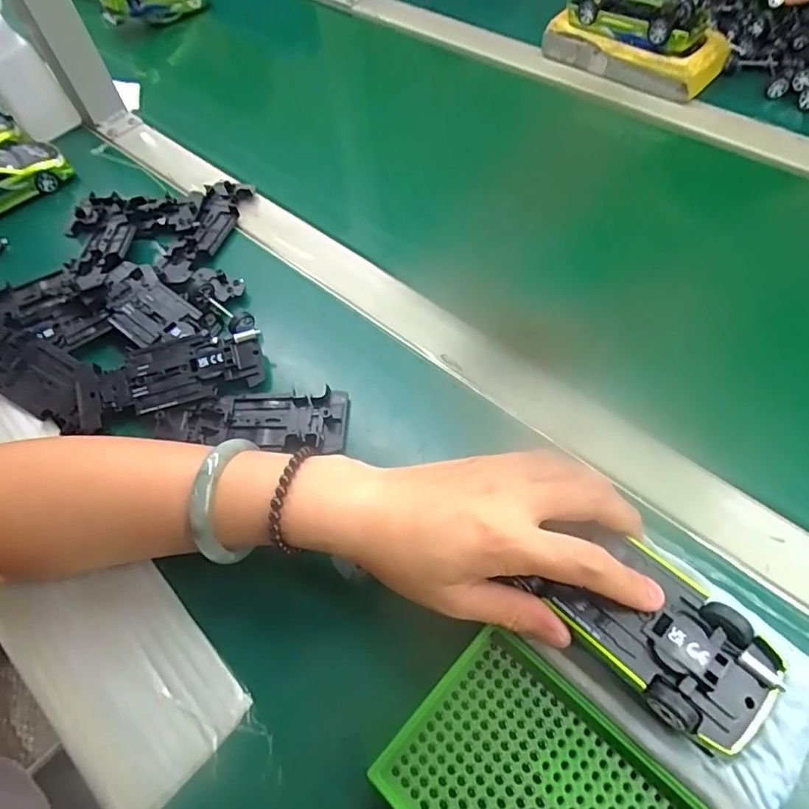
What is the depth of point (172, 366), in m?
0.36
